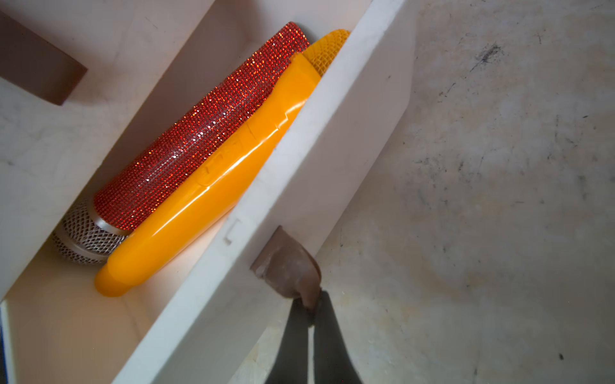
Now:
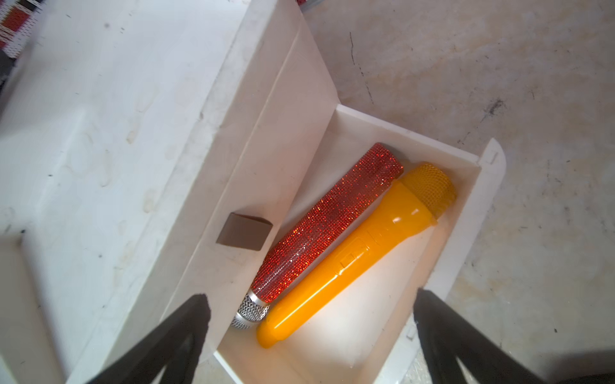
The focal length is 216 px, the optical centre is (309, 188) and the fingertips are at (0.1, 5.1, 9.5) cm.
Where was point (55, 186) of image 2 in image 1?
out of view
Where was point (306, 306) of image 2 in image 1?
[164, 235]
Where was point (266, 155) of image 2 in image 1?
out of view
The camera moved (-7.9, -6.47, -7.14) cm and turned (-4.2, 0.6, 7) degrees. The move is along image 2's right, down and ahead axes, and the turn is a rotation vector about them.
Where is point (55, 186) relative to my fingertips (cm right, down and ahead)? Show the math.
Same point in image 1: out of view, so can't triangulate
Depth by eye ≈ 17.5 cm
Right of the camera = (x - centre x) × depth / focal length = (55 - 309) × 17.5 / 216 = -20.6 cm
Down from the camera = (y - centre y) × depth / focal length = (186 - 188) × 17.5 / 216 = -0.2 cm
From the fingertips = (right, down, depth) - fingertips = (-20.6, -0.2, 17.5) - (0.1, 5.1, 9.5) = (-20.7, -5.3, 8.0) cm
If I closed now, would that point be between the fingertips? no
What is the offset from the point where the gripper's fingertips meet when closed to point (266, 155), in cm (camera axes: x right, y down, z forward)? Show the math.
Same point in image 1: out of view, so can't triangulate
Depth by eye ≈ 14.4 cm
Right of the camera = (x - centre x) × depth / focal length = (266 - 309) × 14.4 / 216 = -2.9 cm
Down from the camera = (y - centre y) × depth / focal length = (155 - 188) × 14.4 / 216 = -2.2 cm
From the fingertips = (right, down, depth) - fingertips = (-2.9, -2.2, 14.4) - (0.1, 5.1, 9.5) = (-3.0, -7.3, 4.9) cm
If I closed now, would that point be between the fingertips? no
